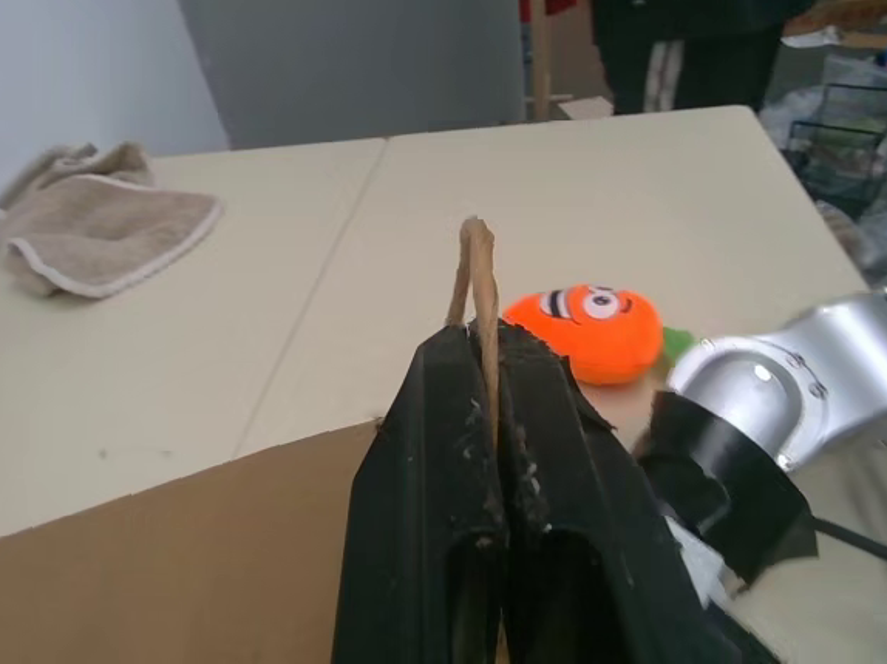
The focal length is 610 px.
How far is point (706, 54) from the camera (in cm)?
88.3
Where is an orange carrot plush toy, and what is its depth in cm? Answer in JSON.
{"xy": [604, 328], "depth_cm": 33.0}
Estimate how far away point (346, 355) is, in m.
0.410
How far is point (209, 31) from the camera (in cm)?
91.5
